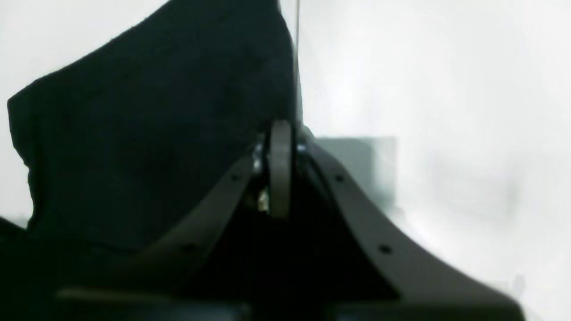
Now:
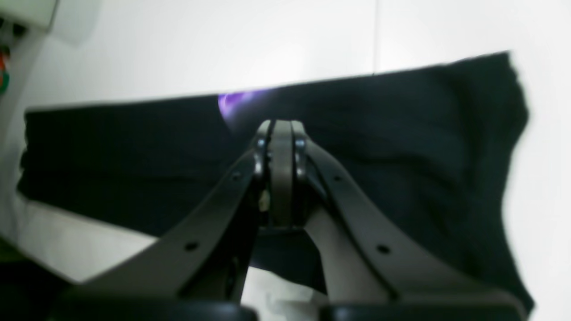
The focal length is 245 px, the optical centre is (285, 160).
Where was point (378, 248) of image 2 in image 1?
on the gripper
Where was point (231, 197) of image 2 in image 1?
on the gripper
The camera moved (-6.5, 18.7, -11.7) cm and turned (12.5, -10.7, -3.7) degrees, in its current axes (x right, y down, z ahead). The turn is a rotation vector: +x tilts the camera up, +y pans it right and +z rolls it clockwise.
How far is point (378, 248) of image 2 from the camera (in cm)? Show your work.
In image 1: it moves with the camera, so can't triangulate
Estimated depth ≈ 5.8 cm
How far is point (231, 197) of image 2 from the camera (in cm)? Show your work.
In image 1: it moves with the camera, so can't triangulate
Estimated depth ≈ 7.7 cm
